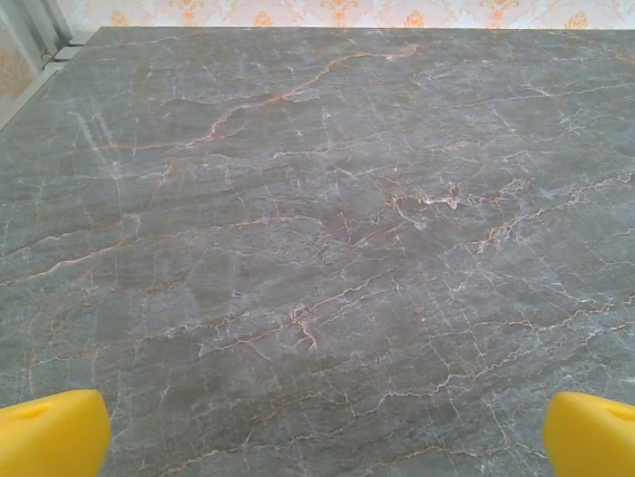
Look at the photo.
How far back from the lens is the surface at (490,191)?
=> Approximately 0.246 m.
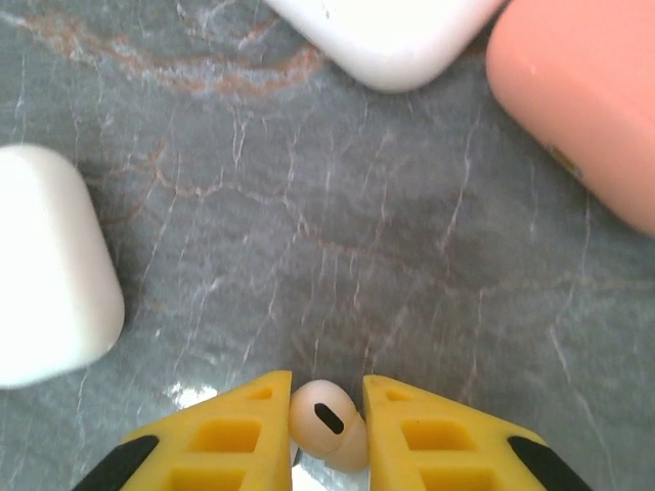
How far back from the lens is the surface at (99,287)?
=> Approximately 0.099 m.
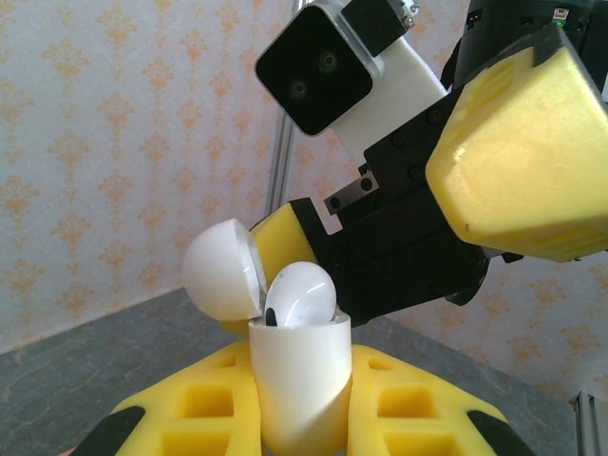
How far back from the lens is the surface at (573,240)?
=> Approximately 0.075 m.
